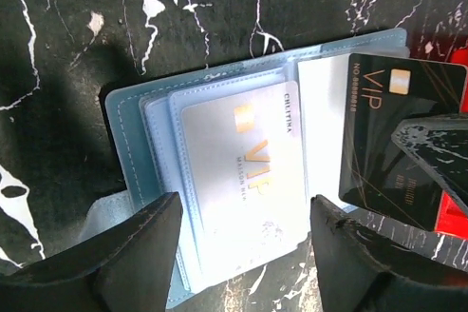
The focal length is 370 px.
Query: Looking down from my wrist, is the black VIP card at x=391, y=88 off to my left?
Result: no
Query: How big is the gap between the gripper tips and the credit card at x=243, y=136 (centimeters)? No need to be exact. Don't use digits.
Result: three centimetres
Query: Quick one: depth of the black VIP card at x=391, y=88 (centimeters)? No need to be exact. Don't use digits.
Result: seventeen centimetres
